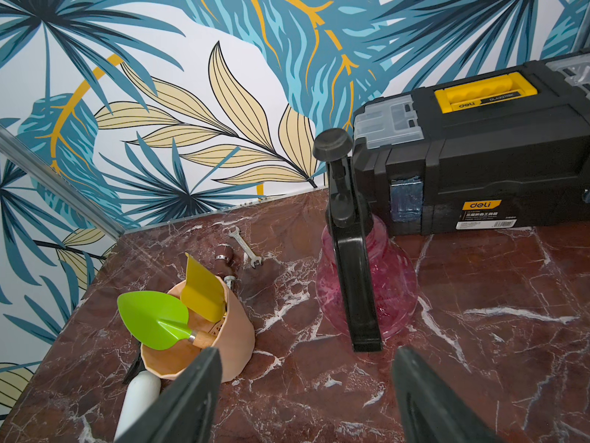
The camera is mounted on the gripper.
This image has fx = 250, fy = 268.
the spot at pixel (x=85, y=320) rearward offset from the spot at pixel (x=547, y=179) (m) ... 0.30
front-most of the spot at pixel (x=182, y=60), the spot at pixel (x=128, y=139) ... spot at pixel (x=182, y=60)
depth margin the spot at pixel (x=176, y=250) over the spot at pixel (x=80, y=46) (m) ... 0.19
